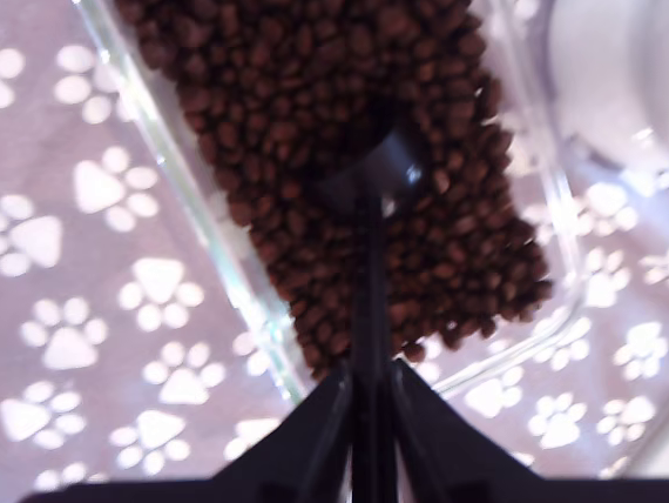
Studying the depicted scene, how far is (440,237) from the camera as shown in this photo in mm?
206

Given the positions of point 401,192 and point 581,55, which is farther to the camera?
point 581,55

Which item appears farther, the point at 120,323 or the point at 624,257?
the point at 624,257

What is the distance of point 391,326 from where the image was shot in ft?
0.697

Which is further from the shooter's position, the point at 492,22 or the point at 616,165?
the point at 616,165

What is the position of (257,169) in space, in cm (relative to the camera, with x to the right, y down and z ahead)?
(-2.6, -2.8, 18.4)

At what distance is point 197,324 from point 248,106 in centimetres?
10.4

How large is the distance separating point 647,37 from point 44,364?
264 mm

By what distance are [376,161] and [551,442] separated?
20.4 centimetres

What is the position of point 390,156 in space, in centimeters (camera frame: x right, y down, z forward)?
(1.9, -3.1, 17.6)

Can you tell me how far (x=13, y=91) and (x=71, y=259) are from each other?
0.066m

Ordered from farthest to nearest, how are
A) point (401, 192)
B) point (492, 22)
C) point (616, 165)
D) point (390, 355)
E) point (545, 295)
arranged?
point (616, 165) > point (492, 22) > point (545, 295) > point (401, 192) > point (390, 355)

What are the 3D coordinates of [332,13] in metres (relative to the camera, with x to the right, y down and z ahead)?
(0.000, -0.075, 0.169)

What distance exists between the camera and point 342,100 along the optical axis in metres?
0.184

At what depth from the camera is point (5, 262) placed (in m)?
0.215

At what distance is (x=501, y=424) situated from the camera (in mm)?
278

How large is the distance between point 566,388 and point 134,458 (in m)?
0.220

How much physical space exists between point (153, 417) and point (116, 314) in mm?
52

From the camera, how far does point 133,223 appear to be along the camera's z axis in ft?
0.723

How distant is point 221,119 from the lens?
17.9 cm

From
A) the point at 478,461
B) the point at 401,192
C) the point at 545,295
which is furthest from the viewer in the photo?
the point at 545,295

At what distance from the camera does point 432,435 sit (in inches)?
3.57

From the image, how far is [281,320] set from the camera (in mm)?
242
